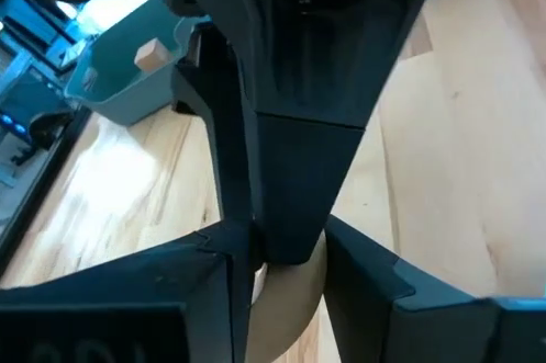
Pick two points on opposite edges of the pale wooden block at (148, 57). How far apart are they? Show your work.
True size: about 4.0 cm
Edge pixels: (137, 65), (165, 47)
Size in the image = sqrt((165 - 137)^2 + (65 - 47)^2) = 33 px
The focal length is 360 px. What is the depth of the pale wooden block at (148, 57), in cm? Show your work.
Distance from the camera = focal length * true size / size in the image = 360 * 4.0 / 33 = 43.6 cm
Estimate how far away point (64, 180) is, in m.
0.48
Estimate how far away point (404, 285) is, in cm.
6.3
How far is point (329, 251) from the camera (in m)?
0.09
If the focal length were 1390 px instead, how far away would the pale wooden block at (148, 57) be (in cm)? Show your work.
Distance from the camera = focal length * true size / size in the image = 1390 * 4.0 / 33 = 168.5 cm
